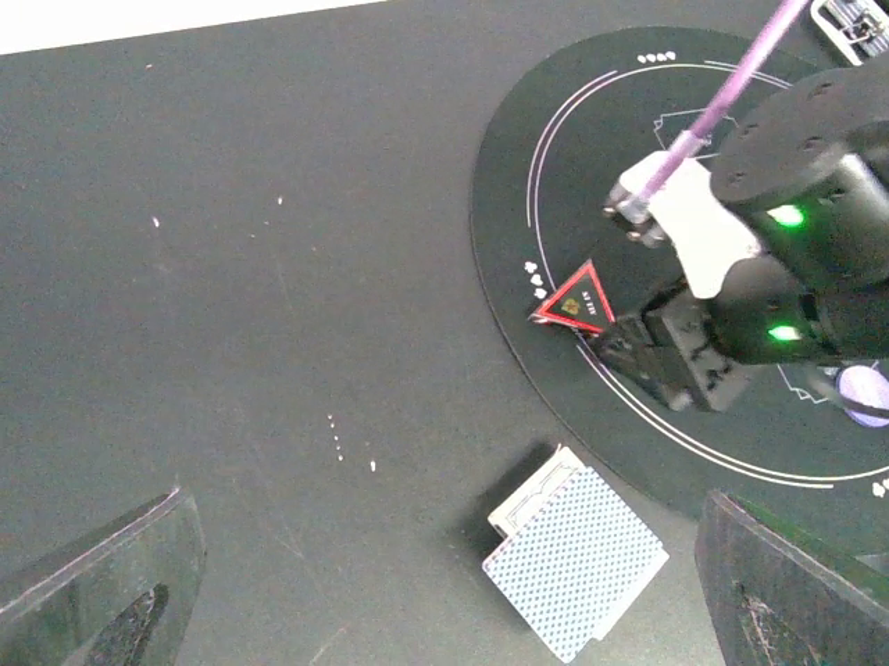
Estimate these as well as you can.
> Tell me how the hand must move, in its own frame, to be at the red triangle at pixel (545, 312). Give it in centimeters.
Right 6.5 cm, down 7.8 cm, forward 28.0 cm.
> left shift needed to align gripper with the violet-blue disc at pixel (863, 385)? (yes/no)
No.
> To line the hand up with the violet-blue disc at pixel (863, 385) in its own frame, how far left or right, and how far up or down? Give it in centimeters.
Right 30.7 cm, down 13.5 cm.
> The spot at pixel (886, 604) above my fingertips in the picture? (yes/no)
No.
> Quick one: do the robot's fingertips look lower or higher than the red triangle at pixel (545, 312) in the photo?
Lower.
